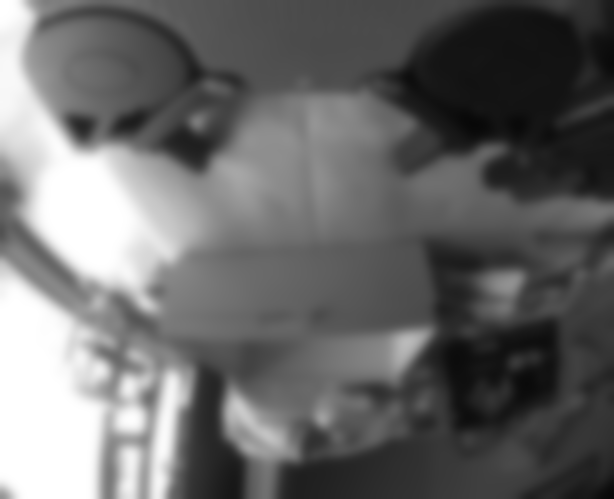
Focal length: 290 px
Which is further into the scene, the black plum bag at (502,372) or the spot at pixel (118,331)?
the spot at pixel (118,331)

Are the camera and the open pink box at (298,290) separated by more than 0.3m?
no

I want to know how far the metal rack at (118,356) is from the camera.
roughly 1.710m

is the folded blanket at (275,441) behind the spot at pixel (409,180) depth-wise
yes

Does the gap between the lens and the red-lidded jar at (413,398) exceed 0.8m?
no

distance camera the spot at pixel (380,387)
roughly 0.351m

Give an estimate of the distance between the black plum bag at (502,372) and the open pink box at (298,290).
roughly 0.414m

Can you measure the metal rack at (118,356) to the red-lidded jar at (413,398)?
roughly 2.187m

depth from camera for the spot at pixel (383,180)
roughly 0.158m

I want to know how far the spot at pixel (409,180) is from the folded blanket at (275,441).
roughly 0.428m

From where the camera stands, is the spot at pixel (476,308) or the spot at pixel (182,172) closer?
the spot at pixel (182,172)

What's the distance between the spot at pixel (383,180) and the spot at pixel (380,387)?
roughly 0.314m

